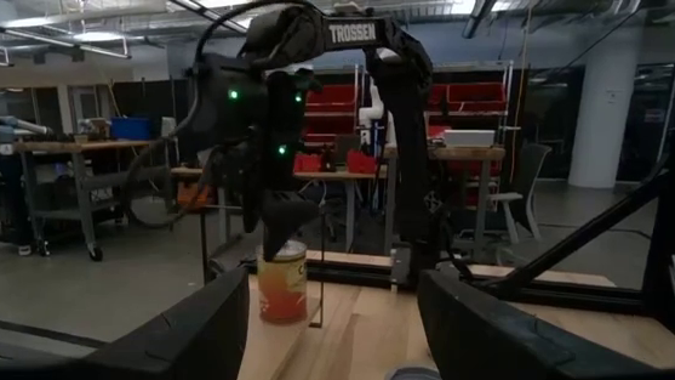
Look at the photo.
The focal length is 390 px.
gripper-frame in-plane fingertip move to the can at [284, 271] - 1.6 inches to the left, then 7.0 inches down
